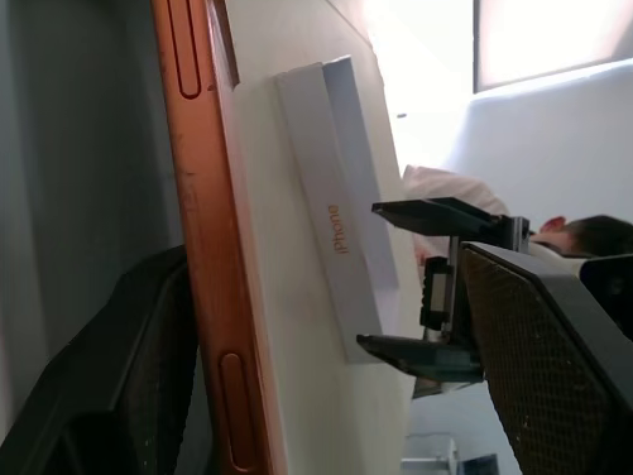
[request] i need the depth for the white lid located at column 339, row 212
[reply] About 13.6 in.
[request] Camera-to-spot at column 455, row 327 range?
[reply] About 9.8 in.
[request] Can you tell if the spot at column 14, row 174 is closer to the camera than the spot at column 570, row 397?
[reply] No.
